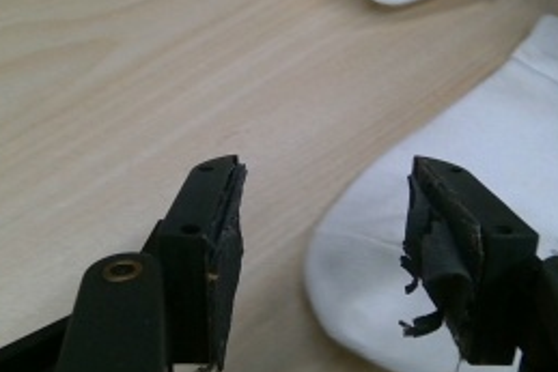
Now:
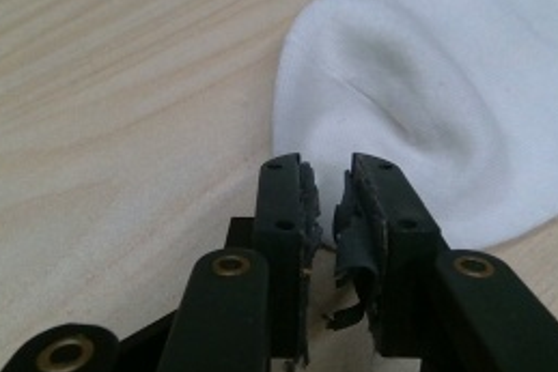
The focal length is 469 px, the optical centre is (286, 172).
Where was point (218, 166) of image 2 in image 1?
[185, 33]
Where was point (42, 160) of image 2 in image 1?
[61, 26]
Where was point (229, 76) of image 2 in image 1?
out of view
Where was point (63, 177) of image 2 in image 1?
[77, 36]
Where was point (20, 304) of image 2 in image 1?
[50, 102]
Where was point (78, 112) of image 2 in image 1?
[86, 1]
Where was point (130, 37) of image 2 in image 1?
out of view
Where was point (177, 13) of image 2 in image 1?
out of view
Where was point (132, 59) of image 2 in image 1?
out of view
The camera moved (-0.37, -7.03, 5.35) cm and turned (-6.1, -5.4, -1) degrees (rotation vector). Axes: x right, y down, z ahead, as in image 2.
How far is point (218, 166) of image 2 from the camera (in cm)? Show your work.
Same point in image 1: (185, 33)
Lens distortion: small
Without the rotation = (185, 33) rotated by (6.1, 5.4, 1) degrees = (230, -22)
Disparity in y = -22 − 166 = -188 px
Pixels from centre = -22 − 172 = -194 px
Depth = (focal length × move down − pixels from centre × move ahead) ÷ disparity = (469 × (-7.03) − (-194) × 5.35) ÷ (-188) = (-3297.07 − (-1037.9)) ÷ (-188) = -2259.17 ÷ (-188) = 12.0 cm
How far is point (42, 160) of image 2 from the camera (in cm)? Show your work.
Same point in image 1: (61, 26)
Lens distortion: small
Without the rotation = (61, 26) rotated by (6.1, 5.4, 1) degrees = (109, -27)
Disparity in y = -27 − 160 = -187 px
Pixels from centre = -27 − 172 = -199 px
Depth = (focal length × move down − pixels from centre × move ahead) ÷ disparity = (469 × (-7.03) − (-199) × 5.35) ÷ (-187) = (-3297.07 − (-1064.65)) ÷ (-187) = -2232.42 ÷ (-187) = 11.9 cm
